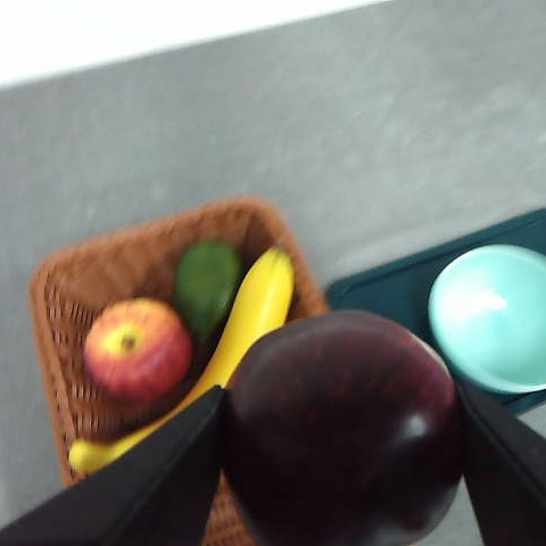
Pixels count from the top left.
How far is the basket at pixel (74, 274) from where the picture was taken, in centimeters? 39.7 cm
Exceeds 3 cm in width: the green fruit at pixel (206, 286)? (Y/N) Y
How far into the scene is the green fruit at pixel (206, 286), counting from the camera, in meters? 0.386 m
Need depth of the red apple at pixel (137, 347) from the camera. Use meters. 0.348 m
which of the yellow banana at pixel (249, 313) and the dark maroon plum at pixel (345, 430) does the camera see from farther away the yellow banana
